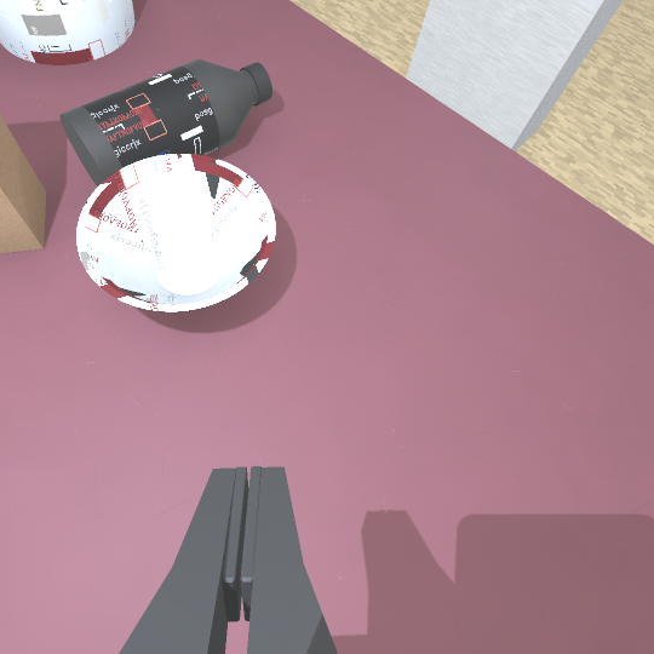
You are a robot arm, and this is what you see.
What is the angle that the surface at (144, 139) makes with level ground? 54 degrees
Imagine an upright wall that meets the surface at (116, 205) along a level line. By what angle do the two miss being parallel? 34 degrees
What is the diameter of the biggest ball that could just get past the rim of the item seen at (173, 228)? 114 millimetres
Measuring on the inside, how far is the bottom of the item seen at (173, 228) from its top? 47 millimetres
